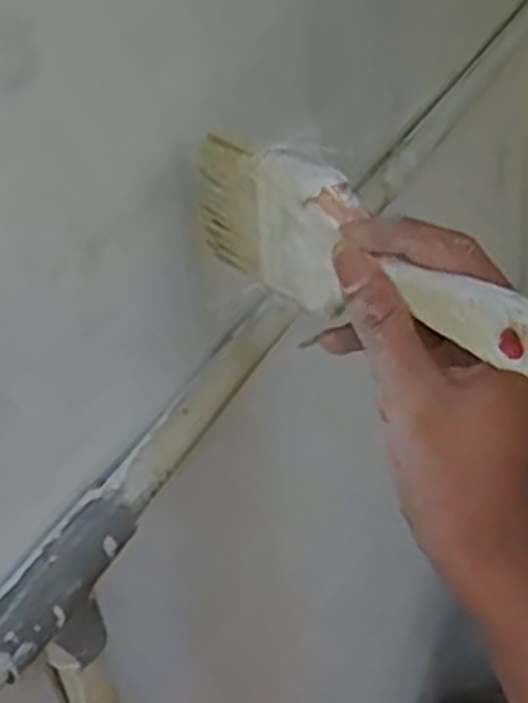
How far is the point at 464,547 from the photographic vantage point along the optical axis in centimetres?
33.6

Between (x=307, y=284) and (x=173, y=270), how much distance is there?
101 mm

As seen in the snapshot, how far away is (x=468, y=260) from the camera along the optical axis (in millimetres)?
330

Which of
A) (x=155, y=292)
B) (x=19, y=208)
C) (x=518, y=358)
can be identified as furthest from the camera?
(x=155, y=292)

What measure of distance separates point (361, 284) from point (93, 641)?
20.4cm

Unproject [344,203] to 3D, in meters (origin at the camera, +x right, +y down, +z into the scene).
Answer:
(0.031, -0.056, 0.363)

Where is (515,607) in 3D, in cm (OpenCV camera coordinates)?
(9.3, 9.4, 34.2)

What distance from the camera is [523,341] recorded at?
30.9 centimetres

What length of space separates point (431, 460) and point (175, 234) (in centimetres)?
19.7

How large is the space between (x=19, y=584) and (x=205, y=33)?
12.60 inches

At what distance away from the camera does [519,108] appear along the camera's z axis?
4.008 ft

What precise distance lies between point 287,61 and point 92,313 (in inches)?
8.91

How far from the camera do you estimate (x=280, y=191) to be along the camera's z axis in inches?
15.20

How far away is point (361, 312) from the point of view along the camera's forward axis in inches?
13.68

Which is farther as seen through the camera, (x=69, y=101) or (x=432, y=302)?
(x=69, y=101)

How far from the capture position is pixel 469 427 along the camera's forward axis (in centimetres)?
32.8

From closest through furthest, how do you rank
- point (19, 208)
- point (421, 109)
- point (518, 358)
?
point (518, 358), point (19, 208), point (421, 109)

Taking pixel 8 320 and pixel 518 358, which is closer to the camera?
pixel 518 358

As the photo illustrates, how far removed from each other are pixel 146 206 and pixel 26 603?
0.595 ft

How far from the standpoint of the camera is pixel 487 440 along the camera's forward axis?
32.5 centimetres

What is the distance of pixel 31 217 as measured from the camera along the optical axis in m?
0.373

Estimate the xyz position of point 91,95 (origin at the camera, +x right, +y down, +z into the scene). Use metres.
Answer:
(-0.069, -0.103, 0.390)
